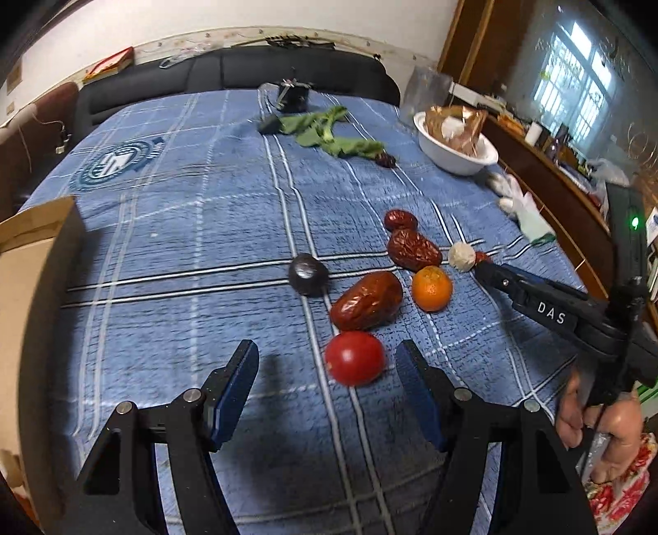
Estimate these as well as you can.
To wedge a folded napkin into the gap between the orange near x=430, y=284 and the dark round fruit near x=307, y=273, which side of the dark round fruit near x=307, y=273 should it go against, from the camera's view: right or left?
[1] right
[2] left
1
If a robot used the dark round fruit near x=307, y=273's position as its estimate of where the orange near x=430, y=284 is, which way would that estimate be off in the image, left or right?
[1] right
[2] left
2
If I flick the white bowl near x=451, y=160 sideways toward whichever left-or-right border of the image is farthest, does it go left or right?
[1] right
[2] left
2
